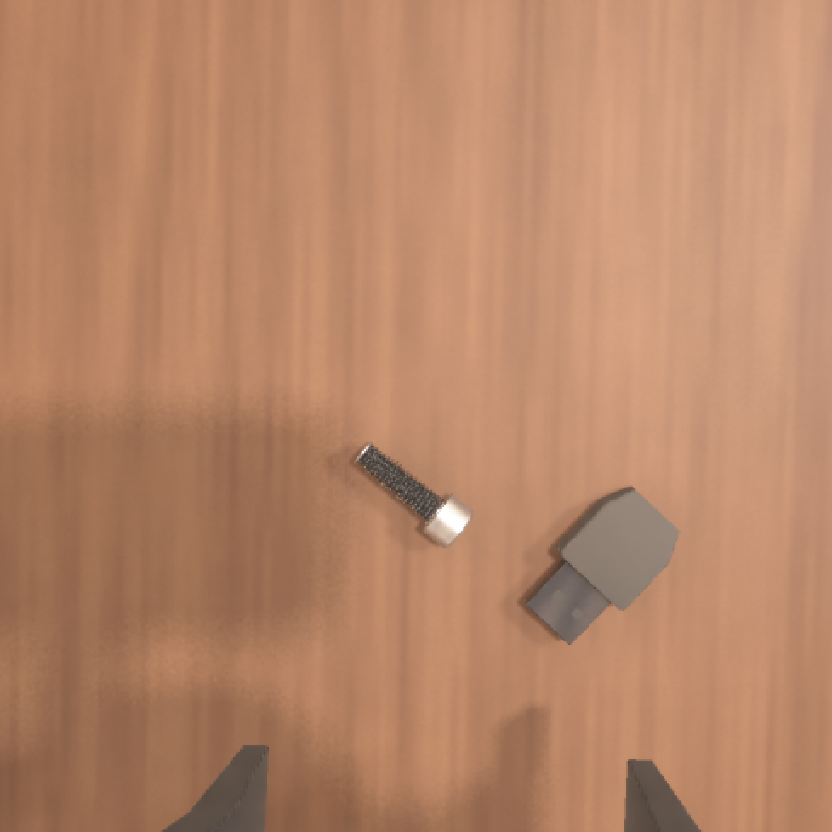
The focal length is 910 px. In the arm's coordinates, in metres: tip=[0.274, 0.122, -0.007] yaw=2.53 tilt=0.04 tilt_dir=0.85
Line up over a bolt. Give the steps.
Bolt: at (419, 497)
Where the gripper would land: (452, 686)
Error right in the image ≈ -0.008 m
Error up in the image ≈ 0.039 m
Image right, in the arm's axes = (cos(yaw), sin(yaw)) = (cos(2.53), sin(2.53)) = (-0.819, 0.574)
Image up, in the arm's axes = (-sin(yaw), cos(yaw)) = (-0.574, -0.819)
Move = error right × image right + error up × image up = -0.008 × (-0.819, 0.574) + 0.039 × (-0.574, -0.819) = (-0.016, -0.037) m
New position = tip + move = (0.274, 0.122) + (-0.016, -0.037) = (0.258, 0.085) m
Length of the move = √((-0.016)² + (-0.037)²) = 0.040 m
Lined up to begin with (within 0.02 m)? 0.040 ≥ 0.02, so no
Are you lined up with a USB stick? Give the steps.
USB stick: at (604, 562)
Where the gripper would land: (452, 686)
Error right in the image ≈ 0.029 m
Error up in the image ≈ 0.029 m
Image right, in the arm's axes = (cos(yaw), sin(yaw)) = (cos(2.53), sin(2.53)) = (-0.819, 0.574)
Image up, in the arm's axes = (-sin(yaw), cos(yaw)) = (-0.574, -0.819)
Move = error right × image right + error up × image up = 0.029 × (-0.819, 0.574) + 0.029 × (-0.574, -0.819) = (-0.040, -0.007) m
New position = tip + move = (0.274, 0.122) + (-0.040, -0.007) = (0.234, 0.115) m
Length of the move = √((-0.040)² + (-0.007)²) = 0.041 m
Lined up (within 0.02 m)? 0.041 ≥ 0.02, so no
